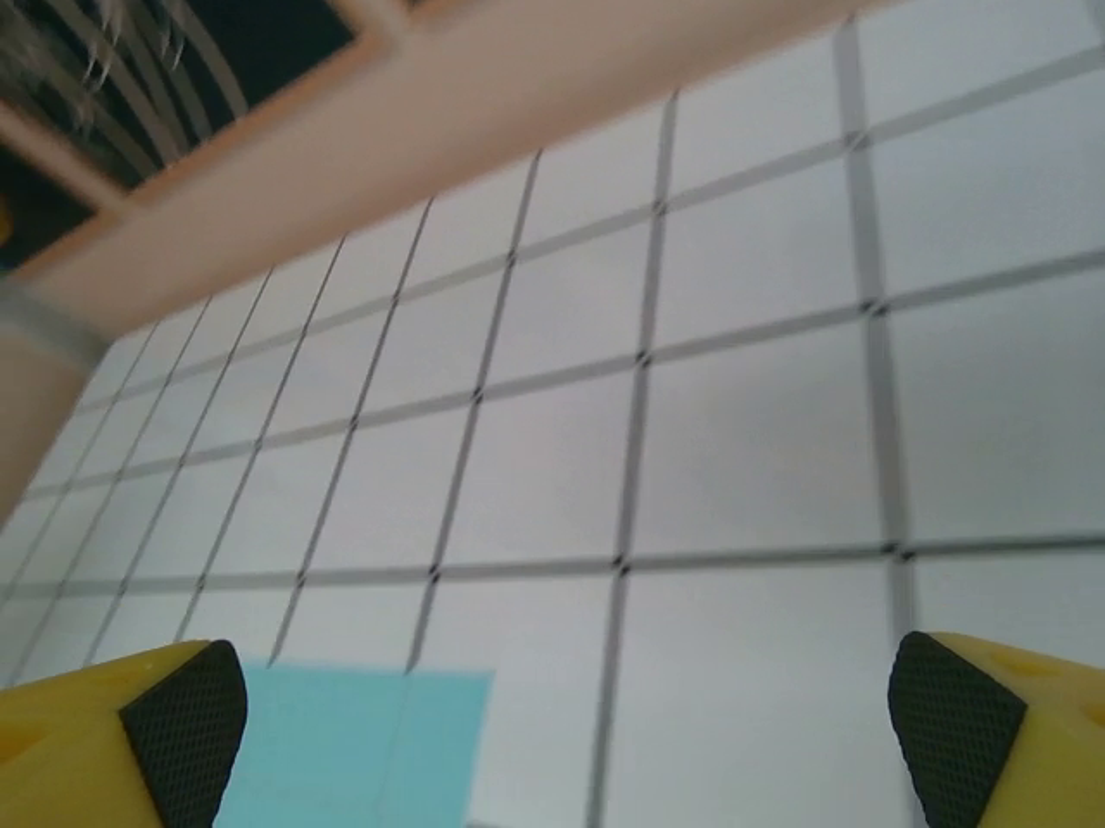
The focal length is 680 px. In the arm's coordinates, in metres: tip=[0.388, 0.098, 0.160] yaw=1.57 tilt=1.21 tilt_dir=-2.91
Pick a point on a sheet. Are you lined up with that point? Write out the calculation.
Sheet: pixel (347, 751)
Spot straight below the gripper: (839, 824)
Offset right in the image ~ -0.200 m
Offset up in the image ~ 0.045 m
Image right, in the arm's axes = (cos(yaw), sin(yaw)) = (cos(1.57), sin(1.57)) = (0.001, 1.000)
Image up, in the arm's axes = (-sin(yaw), cos(yaw)) = (-1.000, 0.001)
Move = offset right * image right + offset up * image up = -0.200 * (0.001, 1.000) + 0.045 * (-1.000, 0.001) = (-0.045, -0.200) m
Goal = tip + move = (0.388, 0.098) + (-0.045, -0.200) = (0.343, -0.102) m
Length of the move = sqrt((-0.045)**2 + (-0.200)**2) = 0.205 m
Lined up (within 0.02 m)? 0.205 >= 0.02, so no
